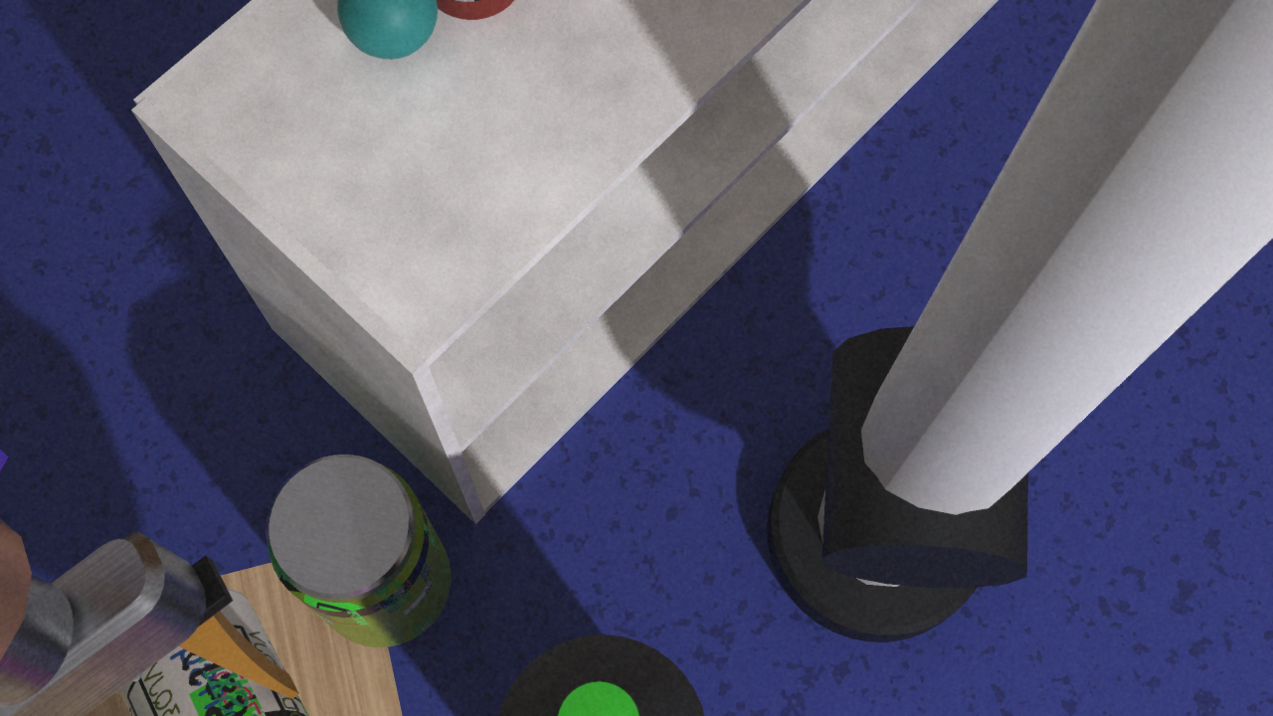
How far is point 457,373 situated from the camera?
767mm

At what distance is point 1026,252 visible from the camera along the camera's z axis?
1.446 feet

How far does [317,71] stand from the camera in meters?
0.669

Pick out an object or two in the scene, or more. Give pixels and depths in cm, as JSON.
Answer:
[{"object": "jar", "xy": [358, 550], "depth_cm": 73.2}]

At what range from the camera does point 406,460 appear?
90.0 cm

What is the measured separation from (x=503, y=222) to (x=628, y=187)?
167 millimetres

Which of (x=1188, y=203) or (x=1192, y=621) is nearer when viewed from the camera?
(x=1188, y=203)

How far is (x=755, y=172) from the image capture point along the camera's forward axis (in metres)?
0.954

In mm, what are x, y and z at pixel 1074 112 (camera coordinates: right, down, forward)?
(111, -62, 383)

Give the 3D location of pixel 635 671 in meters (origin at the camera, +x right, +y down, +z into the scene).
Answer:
(-0.001, 0.125, 0.602)

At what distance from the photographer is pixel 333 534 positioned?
734 millimetres

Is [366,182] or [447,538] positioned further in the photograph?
[447,538]

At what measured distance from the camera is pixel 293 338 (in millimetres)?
871

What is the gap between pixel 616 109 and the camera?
0.664 meters

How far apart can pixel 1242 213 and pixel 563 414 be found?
57.2 centimetres

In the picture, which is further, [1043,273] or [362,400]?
[362,400]

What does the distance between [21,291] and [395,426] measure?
0.286m

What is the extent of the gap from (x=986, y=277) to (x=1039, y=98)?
1.794 feet
